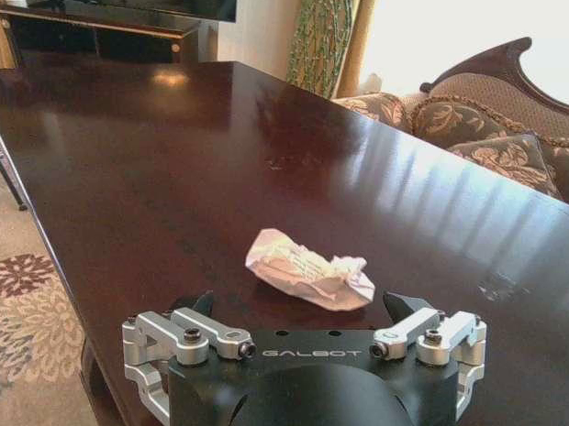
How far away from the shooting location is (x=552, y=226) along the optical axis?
358 millimetres

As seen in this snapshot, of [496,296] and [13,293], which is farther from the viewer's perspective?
[13,293]

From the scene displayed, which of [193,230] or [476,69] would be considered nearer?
[193,230]

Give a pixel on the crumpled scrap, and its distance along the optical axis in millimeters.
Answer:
(308, 269), 218 millimeters

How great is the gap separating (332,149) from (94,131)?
275 mm

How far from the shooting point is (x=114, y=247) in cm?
24.2

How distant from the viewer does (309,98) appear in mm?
624

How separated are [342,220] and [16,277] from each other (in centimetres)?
135.9

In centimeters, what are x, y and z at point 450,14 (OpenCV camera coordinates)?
(94.3, -113.5, 203.5)

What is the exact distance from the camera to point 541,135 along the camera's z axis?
1.237m

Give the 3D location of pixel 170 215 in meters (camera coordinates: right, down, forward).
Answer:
(-0.090, 0.002, 0.282)

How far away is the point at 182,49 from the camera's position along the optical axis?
6.735 feet

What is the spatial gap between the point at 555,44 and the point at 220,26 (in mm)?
1819

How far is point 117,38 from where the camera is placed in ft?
6.649

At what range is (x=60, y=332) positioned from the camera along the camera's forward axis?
1071mm

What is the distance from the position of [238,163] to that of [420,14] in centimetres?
229.8

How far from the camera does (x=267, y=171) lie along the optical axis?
0.371m

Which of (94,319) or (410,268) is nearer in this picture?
(94,319)
